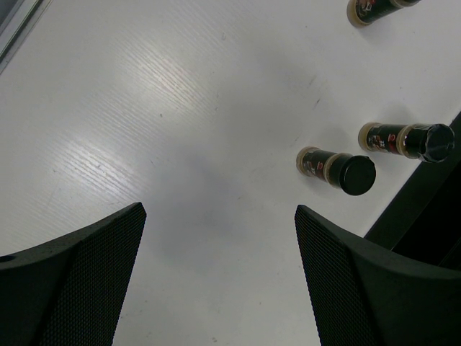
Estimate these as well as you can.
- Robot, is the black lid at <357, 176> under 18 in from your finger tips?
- Yep
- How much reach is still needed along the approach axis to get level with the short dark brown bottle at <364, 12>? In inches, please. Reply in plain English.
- The axial distance from the jaws to the short dark brown bottle at <364, 12> is 10.7 in.
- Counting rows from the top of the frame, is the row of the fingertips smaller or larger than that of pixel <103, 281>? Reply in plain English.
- The row number is smaller for the fingertips.
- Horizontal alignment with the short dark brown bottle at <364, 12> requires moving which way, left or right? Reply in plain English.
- With respect to the fingers, the short dark brown bottle at <364, 12> is located on the right.
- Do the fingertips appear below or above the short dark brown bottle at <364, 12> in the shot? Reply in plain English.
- The fingertips appear below the short dark brown bottle at <364, 12> in the shot.
